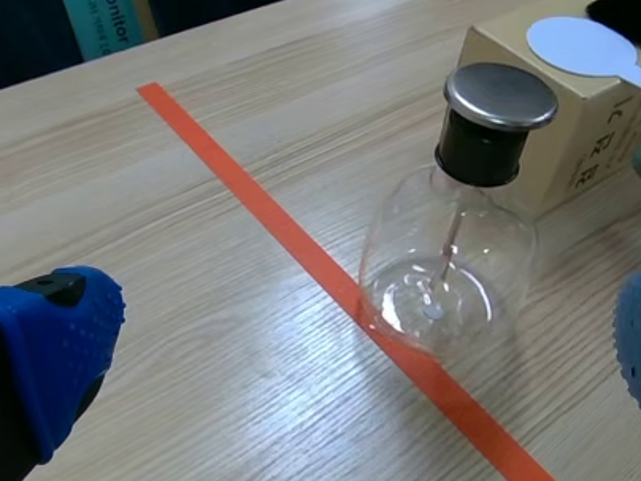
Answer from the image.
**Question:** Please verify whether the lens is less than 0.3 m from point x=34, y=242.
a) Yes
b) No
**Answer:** b) No

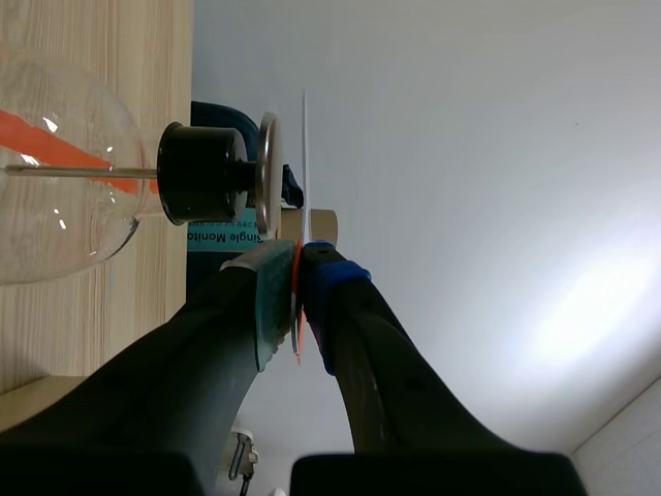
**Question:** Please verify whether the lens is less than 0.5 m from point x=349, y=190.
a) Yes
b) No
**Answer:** b) No

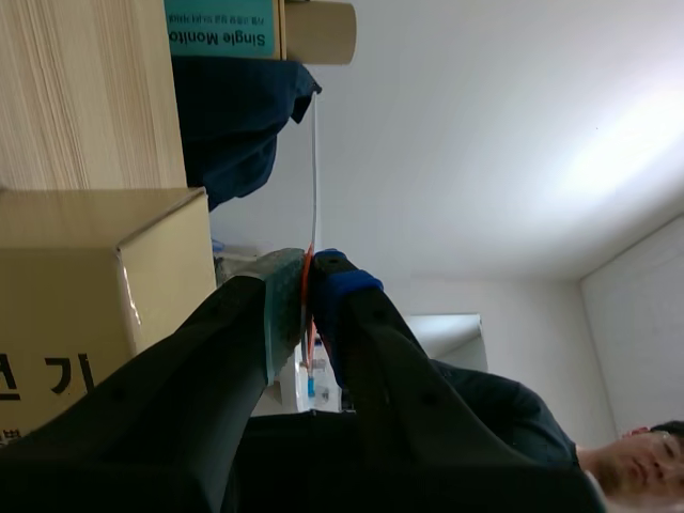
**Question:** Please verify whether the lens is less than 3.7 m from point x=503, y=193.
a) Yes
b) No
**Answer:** a) Yes

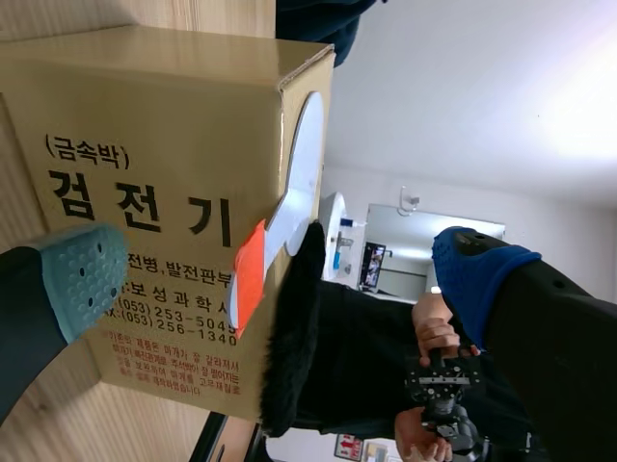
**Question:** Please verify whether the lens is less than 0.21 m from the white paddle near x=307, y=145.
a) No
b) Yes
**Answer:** b) Yes

